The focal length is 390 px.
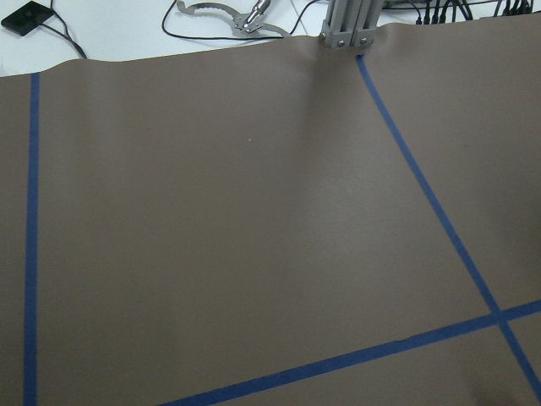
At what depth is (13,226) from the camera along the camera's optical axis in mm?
377

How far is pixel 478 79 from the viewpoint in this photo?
52.2 cm

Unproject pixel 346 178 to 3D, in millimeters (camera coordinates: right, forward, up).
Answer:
(83, 429, 29)

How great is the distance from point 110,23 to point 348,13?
442 millimetres

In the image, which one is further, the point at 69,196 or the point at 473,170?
the point at 473,170

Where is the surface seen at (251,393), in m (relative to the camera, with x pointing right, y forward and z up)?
(-0.015, 0.317, -0.153)

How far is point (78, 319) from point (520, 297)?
406 mm

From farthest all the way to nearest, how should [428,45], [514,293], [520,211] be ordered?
1. [428,45]
2. [520,211]
3. [514,293]

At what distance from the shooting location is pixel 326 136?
1.497 ft

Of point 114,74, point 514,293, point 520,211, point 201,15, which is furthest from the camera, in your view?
point 201,15

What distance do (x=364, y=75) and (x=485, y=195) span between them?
21.1 cm

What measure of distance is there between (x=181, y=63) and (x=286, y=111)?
0.500ft

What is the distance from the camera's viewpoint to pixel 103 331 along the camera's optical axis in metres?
0.33

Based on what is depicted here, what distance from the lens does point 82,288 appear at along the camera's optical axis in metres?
0.35

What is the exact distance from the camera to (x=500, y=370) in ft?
1.11

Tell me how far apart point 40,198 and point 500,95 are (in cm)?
56.1

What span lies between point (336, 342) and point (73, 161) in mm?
324

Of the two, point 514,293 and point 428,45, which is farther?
point 428,45

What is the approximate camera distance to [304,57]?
1.706 ft

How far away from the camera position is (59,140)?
1.412ft

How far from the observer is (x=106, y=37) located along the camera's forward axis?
2.206 ft

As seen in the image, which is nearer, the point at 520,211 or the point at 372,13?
the point at 520,211

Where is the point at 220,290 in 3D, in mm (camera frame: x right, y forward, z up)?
(-46, 358, -78)
